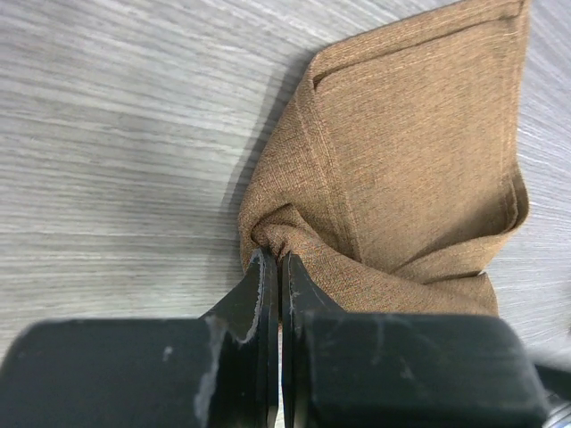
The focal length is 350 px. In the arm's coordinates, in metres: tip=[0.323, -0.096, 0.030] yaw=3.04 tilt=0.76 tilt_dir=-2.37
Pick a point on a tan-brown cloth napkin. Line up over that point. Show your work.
Tan-brown cloth napkin: at (387, 182)
Where the gripper would land: (257, 243)
Offset right in the picture ≈ 0.081 m
Offset up in the picture ≈ 0.021 m
Picture right, in the arm's axes = (cos(yaw), sin(yaw)) = (cos(3.04), sin(3.04)) = (-0.995, 0.101)
Picture up, in the arm's axes = (-sin(yaw), cos(yaw)) = (-0.101, -0.995)
Move = offset right · picture right + offset up · picture up = 0.081 · (-0.995, 0.101) + 0.021 · (-0.101, -0.995) = (-0.083, -0.013) m
Goal = tip + move = (0.323, -0.096) + (-0.083, -0.013) = (0.240, -0.109) m
Length of the move = √((-0.083)² + (-0.013)²) = 0.084 m
Lined up already (within 0.02 m)? 0.084 ≥ 0.02, so no
